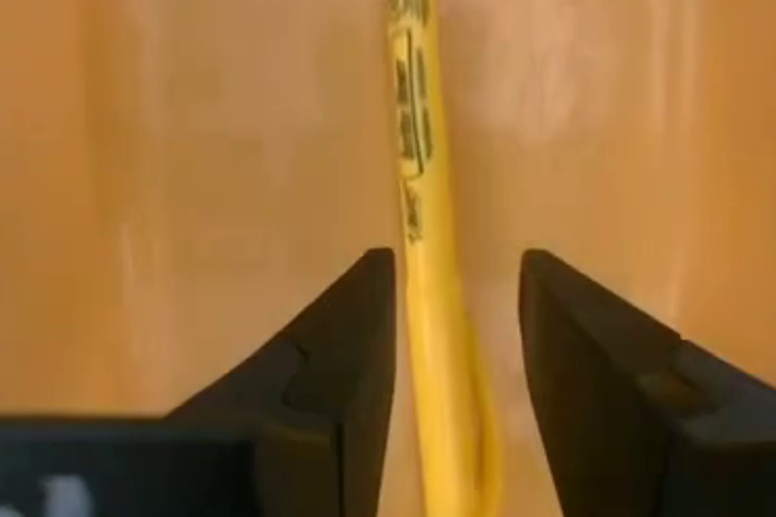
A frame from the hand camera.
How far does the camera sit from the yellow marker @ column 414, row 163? approx. 12.6 cm
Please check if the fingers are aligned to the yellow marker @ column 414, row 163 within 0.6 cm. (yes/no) no
